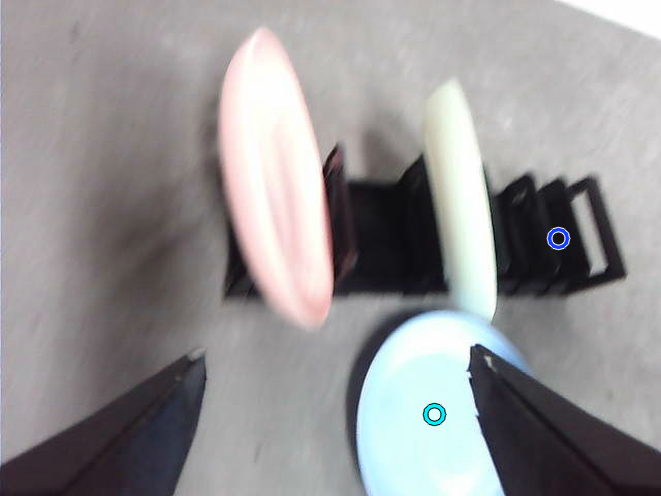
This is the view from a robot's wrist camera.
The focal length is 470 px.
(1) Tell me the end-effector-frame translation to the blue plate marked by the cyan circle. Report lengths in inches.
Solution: right: 3.3 / down: 8.5 / forward: 9.3
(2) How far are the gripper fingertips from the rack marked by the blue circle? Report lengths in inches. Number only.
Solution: 17.3
